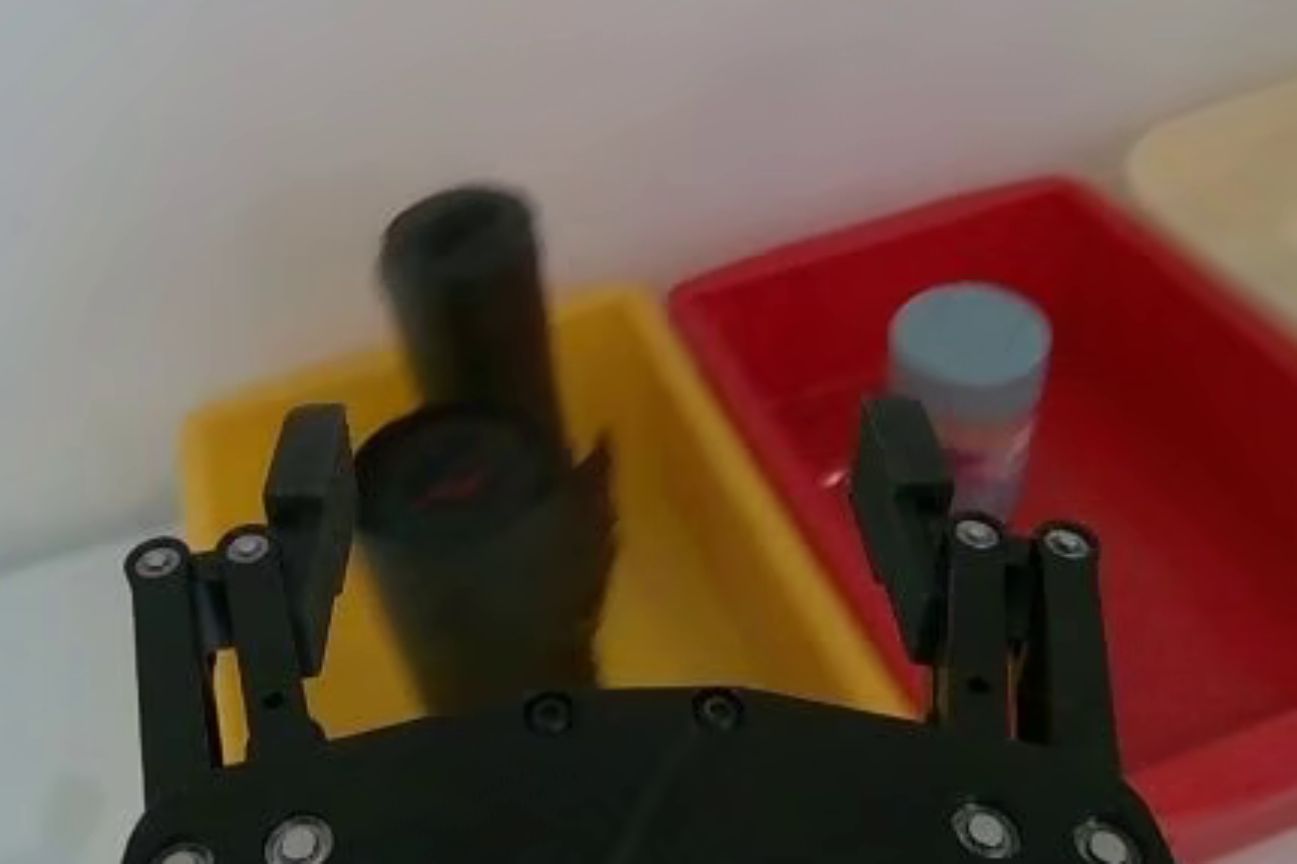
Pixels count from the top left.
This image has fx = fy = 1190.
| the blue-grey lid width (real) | 5.0 centimetres |
